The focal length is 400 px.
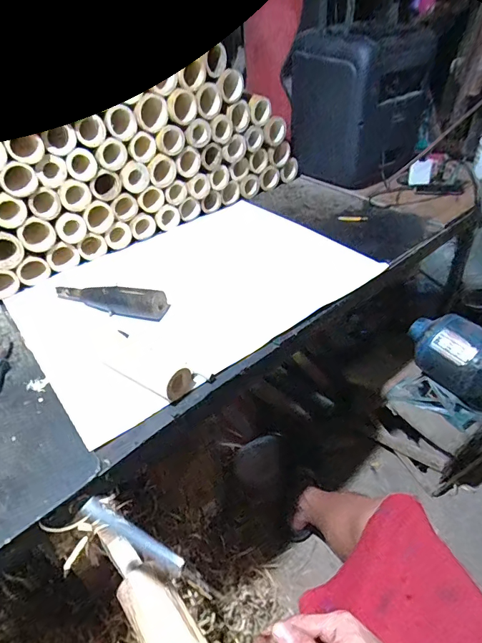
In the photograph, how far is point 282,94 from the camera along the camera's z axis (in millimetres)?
1082

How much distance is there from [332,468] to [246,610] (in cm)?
42.5

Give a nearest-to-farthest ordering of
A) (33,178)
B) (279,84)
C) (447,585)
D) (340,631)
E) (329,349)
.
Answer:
1. (340,631)
2. (447,585)
3. (33,178)
4. (279,84)
5. (329,349)

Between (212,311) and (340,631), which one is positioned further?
(212,311)

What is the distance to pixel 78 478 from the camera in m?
0.473

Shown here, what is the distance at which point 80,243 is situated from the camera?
846mm

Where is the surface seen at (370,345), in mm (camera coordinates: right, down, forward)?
(408, 76, 1260)

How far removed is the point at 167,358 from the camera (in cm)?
93.9

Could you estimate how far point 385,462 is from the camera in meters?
1.085

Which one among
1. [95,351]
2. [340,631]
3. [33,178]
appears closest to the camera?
[340,631]

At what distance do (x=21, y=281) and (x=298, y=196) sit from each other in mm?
688

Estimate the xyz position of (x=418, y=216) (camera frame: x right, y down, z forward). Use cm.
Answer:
(42.0, -24.8, 94.6)

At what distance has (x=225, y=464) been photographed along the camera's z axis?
1.051 metres

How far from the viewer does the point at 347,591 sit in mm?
498

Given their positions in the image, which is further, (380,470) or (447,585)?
(380,470)

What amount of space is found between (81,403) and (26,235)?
0.387 metres

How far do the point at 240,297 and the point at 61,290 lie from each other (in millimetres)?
381

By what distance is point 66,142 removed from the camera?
29.66 inches

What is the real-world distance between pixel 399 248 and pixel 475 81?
609mm

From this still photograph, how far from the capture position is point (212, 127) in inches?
35.30

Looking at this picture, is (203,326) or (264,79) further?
(264,79)

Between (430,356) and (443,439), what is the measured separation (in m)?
0.193

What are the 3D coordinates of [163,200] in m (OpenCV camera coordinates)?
(-0.178, -0.276, 0.920)
